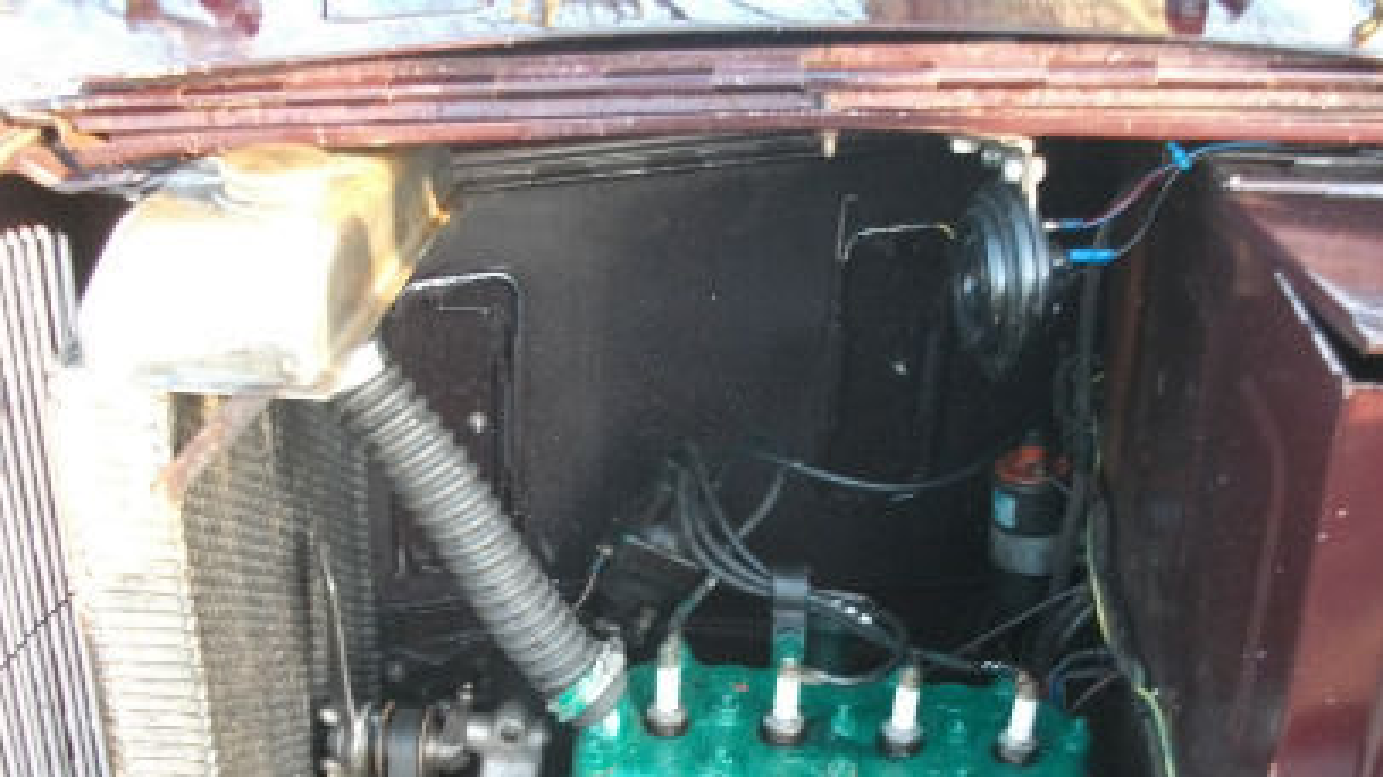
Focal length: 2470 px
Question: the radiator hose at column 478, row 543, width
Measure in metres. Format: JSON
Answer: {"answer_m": 0.06}

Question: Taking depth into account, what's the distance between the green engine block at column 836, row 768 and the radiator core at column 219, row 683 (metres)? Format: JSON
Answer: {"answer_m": 0.46}

